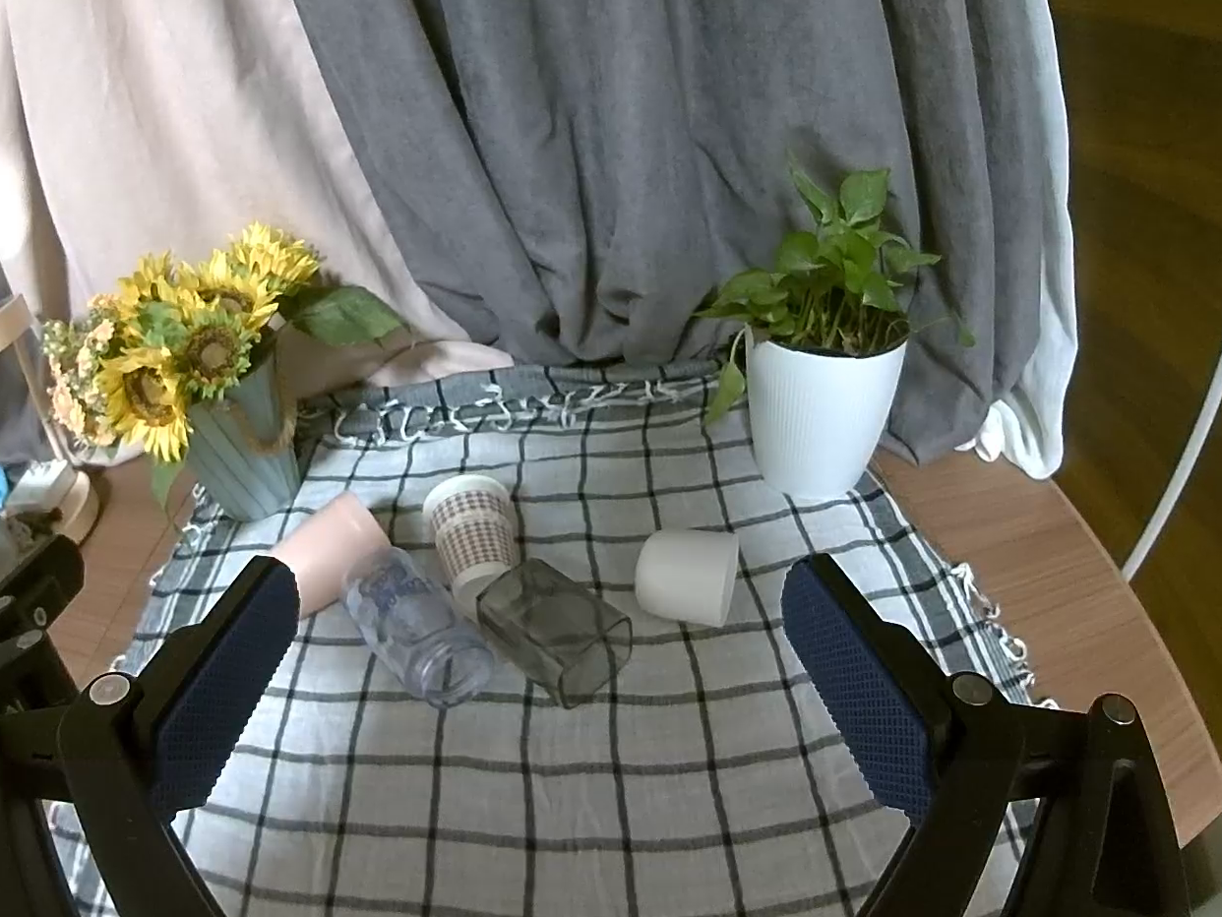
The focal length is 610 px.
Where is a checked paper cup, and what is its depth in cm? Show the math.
Pixel: (471, 535)
Opposite edges: (439, 556), (517, 528)
Span in the image = √((517 − 439)² + (556 − 528)²) = 83 px
Real span ≈ 6.5 cm
Distance from the camera = focal length × real span ÷ span in the image = 610 × 6.5 ÷ 83 = 47.8 cm
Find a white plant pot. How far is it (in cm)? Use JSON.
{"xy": [822, 414], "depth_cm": 43.7}
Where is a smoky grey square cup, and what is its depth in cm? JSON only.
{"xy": [561, 628], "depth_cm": 36.4}
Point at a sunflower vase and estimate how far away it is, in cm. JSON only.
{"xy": [238, 461], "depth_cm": 52.2}
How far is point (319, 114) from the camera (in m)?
0.56
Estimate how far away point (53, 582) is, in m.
0.12
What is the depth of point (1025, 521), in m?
0.41
